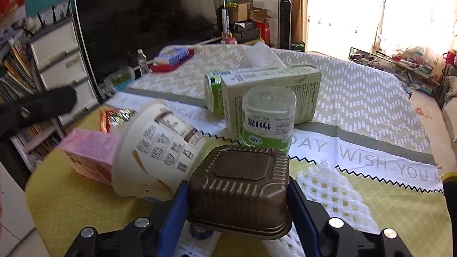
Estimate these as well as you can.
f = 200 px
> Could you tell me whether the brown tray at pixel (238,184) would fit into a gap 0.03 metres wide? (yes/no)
No.
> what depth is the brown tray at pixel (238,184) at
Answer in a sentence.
The image puts the brown tray at pixel (238,184) at a depth of 0.103 metres.
